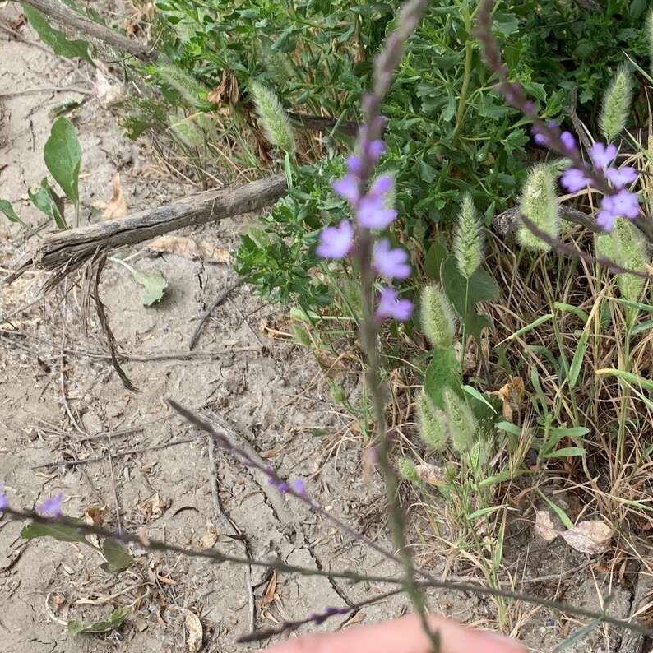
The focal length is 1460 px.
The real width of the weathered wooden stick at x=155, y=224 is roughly 2cm.
